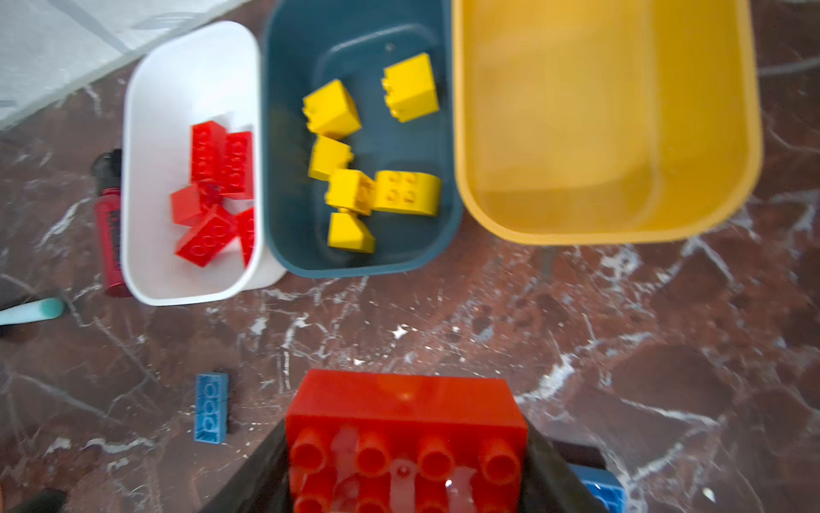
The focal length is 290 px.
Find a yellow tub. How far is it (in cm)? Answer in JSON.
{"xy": [607, 118], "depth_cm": 23.3}
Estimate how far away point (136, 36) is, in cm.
41.7
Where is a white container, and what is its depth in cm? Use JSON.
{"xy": [194, 82], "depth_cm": 32.5}
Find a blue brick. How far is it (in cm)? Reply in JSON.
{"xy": [212, 383], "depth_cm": 30.7}
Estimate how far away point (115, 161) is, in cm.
35.2
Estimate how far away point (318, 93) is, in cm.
27.3
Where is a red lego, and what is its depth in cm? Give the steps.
Position in the image: (206, 239)
Edges: (186, 259), (230, 214)
Size in pixels = sqrt((230 - 186)^2 + (259 - 214)^2) = 63 px
Actual size ≈ 6.7 cm
Depth = focal length * actual size / size in pixels = 290 * 6.7 / 63 = 30.8 cm
